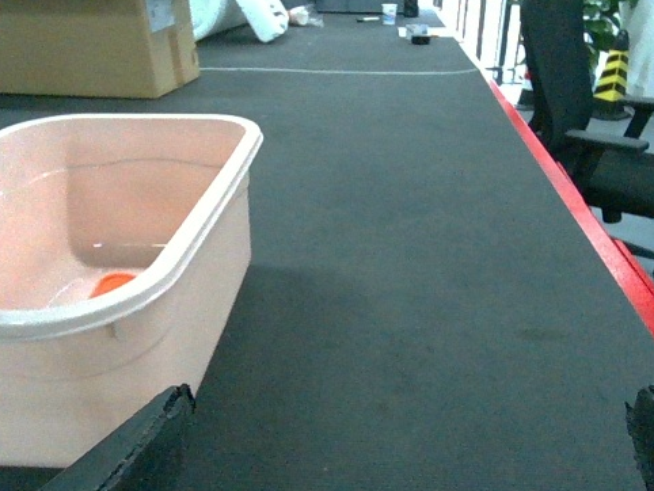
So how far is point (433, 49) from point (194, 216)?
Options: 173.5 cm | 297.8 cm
173.5 cm
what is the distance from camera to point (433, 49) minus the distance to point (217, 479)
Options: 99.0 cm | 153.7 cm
153.7 cm
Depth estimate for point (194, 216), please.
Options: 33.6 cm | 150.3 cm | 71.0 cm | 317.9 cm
33.6 cm
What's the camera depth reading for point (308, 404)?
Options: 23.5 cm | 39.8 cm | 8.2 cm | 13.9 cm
39.8 cm
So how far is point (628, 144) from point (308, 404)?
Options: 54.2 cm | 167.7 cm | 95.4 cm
167.7 cm
